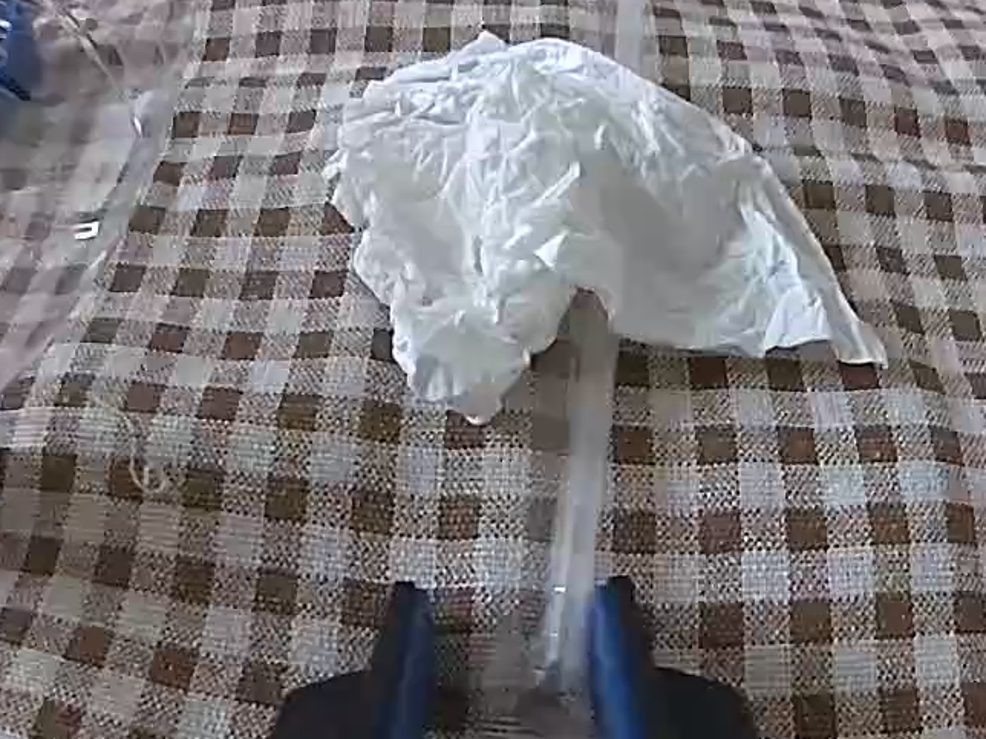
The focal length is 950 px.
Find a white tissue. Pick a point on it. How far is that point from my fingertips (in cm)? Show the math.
Where the fingertips would meet: pixel (522, 628), depth ≈ 12.9 cm
White tissue: pixel (499, 179), depth ≈ 14.6 cm
Ahead = object depth - fingertip depth = 14.6 - 12.9 = 1.7 cm
Right of the fingertips ≈ -0.3 cm
Down from the fingertips ≈ -6.6 cm
Total distance = √(ahead² + right² + down²) = √(1.7² + (-0.3)² + (-6.6)²) = 6.8 cm
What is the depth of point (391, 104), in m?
0.17
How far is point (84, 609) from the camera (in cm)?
11.7
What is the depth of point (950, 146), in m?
0.18
